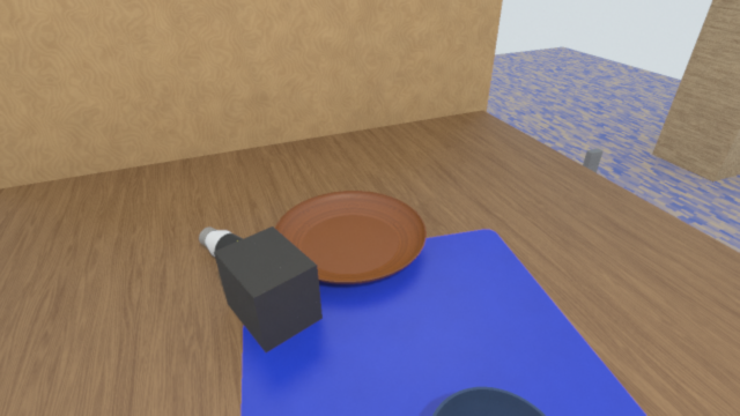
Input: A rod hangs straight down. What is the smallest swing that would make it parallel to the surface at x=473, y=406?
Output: Around 17 deg.
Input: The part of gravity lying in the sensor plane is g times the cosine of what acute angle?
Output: Around 33 deg.
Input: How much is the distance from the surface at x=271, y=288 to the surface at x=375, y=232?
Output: Around 267 millimeters.
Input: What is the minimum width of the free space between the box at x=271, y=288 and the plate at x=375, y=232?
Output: Around 6 millimeters.
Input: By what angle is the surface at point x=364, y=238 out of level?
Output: Around 0 deg.
